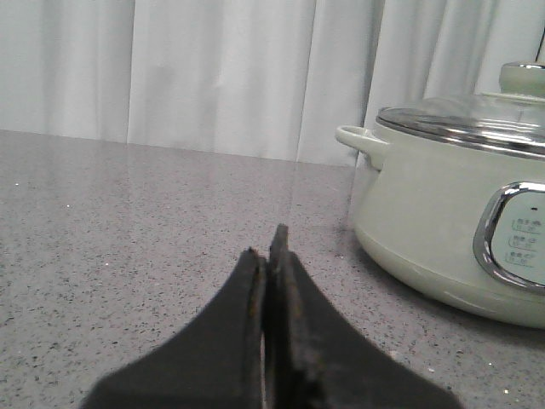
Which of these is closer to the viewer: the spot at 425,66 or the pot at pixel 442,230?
the pot at pixel 442,230
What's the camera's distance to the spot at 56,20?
28.4 in
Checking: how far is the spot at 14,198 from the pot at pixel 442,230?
17.2 in
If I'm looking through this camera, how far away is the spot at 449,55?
29.2 in
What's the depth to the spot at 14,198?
18.2 in
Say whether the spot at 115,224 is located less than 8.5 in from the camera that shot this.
no
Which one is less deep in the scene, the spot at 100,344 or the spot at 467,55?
the spot at 100,344
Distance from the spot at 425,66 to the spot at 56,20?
25.6 in
